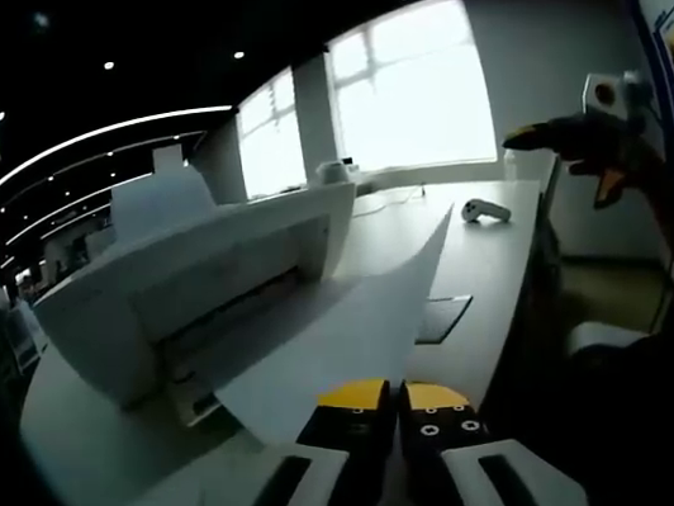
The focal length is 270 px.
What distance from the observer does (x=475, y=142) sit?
6.380 ft

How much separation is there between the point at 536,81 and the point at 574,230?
1.249 m

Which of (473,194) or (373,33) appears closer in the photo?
(473,194)

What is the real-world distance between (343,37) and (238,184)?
3.471 meters

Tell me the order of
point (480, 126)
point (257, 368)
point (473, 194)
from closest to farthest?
point (257, 368), point (473, 194), point (480, 126)

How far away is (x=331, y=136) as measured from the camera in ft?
9.880

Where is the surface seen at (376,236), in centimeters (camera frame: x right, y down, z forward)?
(9.9, -4.1, 66.1)

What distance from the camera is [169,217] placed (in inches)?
17.93

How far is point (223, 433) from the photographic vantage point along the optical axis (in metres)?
0.167

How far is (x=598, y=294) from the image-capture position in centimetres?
108.7

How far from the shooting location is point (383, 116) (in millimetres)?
2497

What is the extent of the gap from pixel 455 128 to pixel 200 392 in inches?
97.86

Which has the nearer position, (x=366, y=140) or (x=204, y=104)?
(x=366, y=140)

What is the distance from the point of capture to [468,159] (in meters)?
2.052

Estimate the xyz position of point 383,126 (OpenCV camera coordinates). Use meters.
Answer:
(0.437, -1.318, 2.543)

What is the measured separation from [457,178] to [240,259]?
91.00 inches

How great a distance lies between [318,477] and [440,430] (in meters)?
0.042

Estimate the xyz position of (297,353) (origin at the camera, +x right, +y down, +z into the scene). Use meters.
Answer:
(-0.040, 0.092, 0.237)

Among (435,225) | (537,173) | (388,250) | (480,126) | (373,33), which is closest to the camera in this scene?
(388,250)

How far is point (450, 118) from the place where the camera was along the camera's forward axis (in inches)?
79.74

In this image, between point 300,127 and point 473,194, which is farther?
point 300,127

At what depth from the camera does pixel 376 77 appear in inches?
93.50

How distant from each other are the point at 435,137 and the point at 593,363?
2407 millimetres
